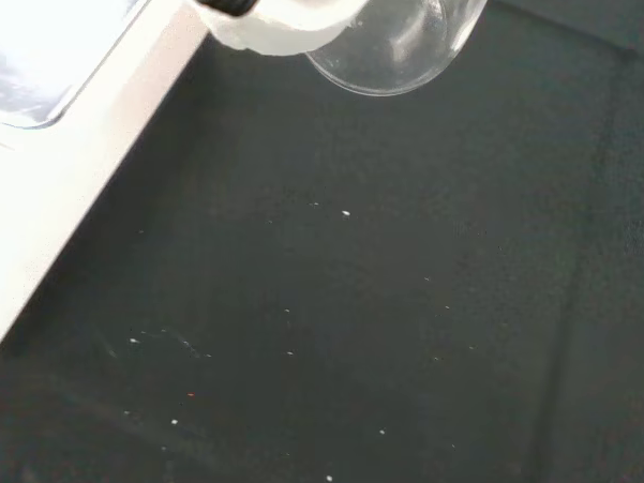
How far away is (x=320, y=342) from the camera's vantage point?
13.26 inches

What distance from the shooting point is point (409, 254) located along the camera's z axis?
0.37 metres

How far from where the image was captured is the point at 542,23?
0.46m

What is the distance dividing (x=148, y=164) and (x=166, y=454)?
0.516 ft

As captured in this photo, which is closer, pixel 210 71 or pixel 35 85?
pixel 35 85

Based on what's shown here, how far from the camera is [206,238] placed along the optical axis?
13.89 inches

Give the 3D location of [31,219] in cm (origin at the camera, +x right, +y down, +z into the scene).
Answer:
(-12.6, -1.0, 28.5)

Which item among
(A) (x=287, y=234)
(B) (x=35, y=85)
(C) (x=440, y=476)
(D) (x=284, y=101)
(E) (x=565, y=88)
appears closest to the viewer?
(B) (x=35, y=85)

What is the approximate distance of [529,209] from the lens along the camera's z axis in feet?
1.28

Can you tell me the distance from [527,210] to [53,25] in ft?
0.90

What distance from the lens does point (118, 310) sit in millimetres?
330

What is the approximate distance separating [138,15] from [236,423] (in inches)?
7.90

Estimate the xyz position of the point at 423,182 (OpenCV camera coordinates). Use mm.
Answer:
(60, -35, 388)

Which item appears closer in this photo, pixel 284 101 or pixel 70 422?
pixel 70 422

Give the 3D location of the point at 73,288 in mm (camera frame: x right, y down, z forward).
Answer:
(-125, 24, 331)

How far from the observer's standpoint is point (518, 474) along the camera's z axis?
1.059 feet

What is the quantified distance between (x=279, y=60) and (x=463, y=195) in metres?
0.14

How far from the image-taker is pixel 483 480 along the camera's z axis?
319 millimetres

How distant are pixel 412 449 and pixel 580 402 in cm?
9.4

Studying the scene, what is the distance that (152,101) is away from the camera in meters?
0.36

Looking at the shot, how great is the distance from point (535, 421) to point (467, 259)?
0.09 m

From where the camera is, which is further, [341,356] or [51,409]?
[341,356]

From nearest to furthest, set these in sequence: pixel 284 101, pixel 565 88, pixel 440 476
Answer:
pixel 440 476 → pixel 284 101 → pixel 565 88
